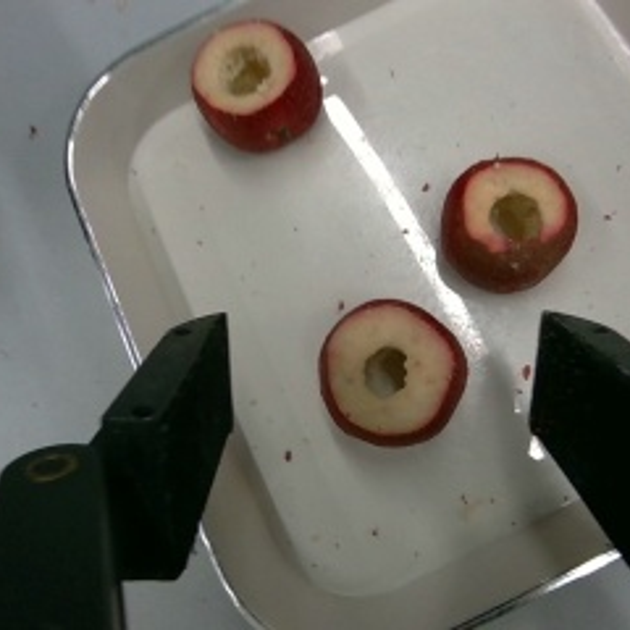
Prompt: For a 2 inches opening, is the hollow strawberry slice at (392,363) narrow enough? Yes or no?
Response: yes

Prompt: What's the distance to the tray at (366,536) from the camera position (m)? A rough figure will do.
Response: 0.13 metres

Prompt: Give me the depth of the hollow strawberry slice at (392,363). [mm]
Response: 117 millimetres

